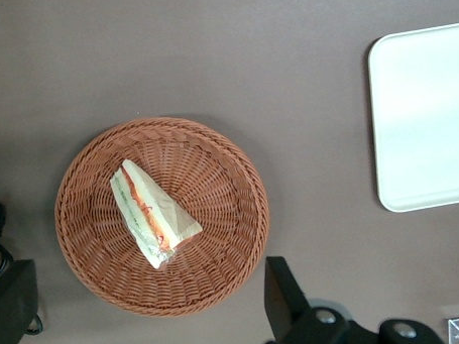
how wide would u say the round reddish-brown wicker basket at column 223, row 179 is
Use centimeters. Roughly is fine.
Probably around 29 centimeters.
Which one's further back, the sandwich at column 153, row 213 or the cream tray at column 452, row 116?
Probably the cream tray.
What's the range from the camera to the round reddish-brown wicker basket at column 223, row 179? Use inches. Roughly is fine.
It's 22 inches away.
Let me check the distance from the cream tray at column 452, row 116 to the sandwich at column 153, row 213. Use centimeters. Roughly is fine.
I get 45 centimeters.
